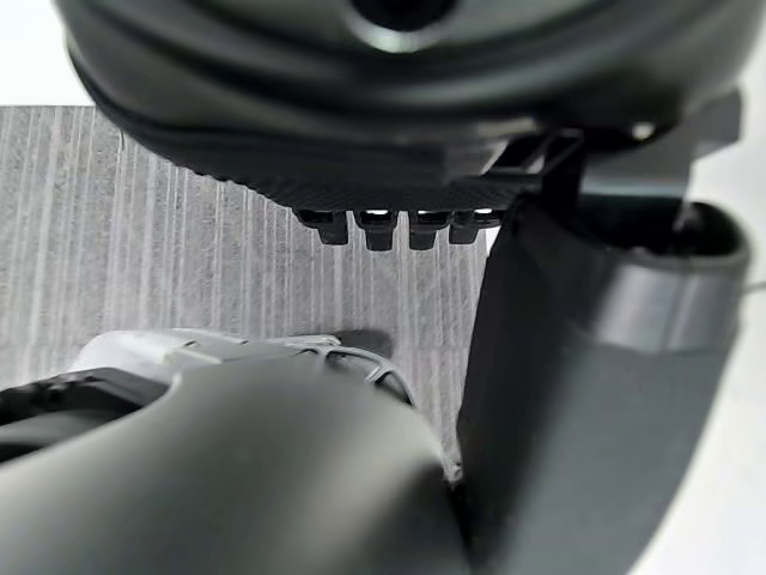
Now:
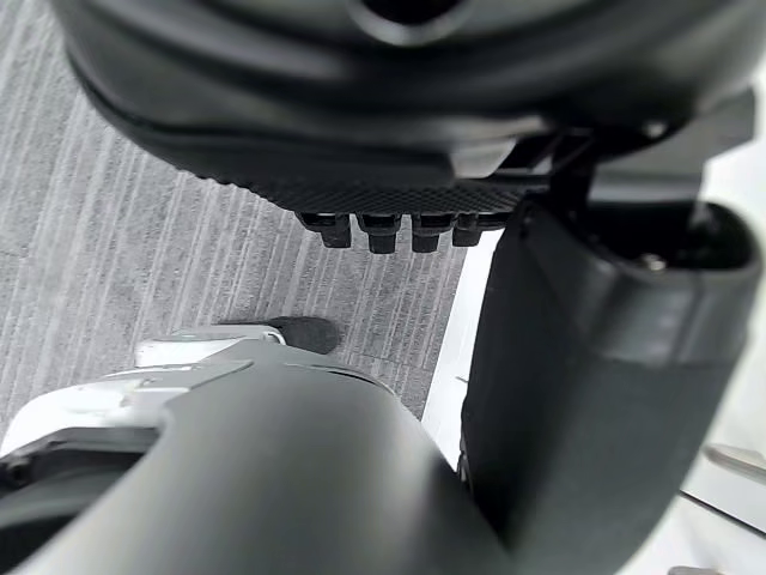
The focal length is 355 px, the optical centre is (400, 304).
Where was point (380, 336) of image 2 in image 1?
[429, 326]
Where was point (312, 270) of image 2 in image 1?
[351, 284]
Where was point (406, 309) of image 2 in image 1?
[446, 297]
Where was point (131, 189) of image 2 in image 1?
[178, 260]
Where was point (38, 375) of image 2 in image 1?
hidden
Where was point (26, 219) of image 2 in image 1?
[94, 311]
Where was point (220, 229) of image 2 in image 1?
[262, 272]
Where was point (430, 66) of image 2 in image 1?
on the gripper
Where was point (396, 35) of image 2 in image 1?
moved
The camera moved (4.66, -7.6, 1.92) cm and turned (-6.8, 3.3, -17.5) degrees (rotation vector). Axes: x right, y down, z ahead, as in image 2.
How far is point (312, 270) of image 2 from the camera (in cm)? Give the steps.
In image 1: (351, 284)
Lens distortion: small
With the camera's turn undone = (351, 284) rotated by (6.8, -3.3, 17.5) degrees = (344, 224)
Disparity in y = 224 - 270 = -46 px
Pixels from centre = 224 - 304 = -80 px
Depth = (focal length · move down - pixels from centre · move ahead) / disparity = (355 · (-7.6) - (-80) · 1.92) / (-46) = (-2698 - (-153.6)) / (-46) = -2544.4 / (-46) = 55.3 cm
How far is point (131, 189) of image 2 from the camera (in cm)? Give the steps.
In image 1: (178, 260)
Lens distortion: small
With the camera's turn undone = (178, 260) rotated by (6.8, -3.3, 17.5) degrees = (173, 141)
Disparity in y = 141 - 189 = -48 px
Pixels from centre = 141 - 304 = -163 px
Depth = (focal length · move down - pixels from centre · move ahead) / disparity = (355 · (-7.6) - (-163) · 1.92) / (-48) = (-2698 - (-312.96)) / (-48) = -2385.04 / (-48) = 49.7 cm
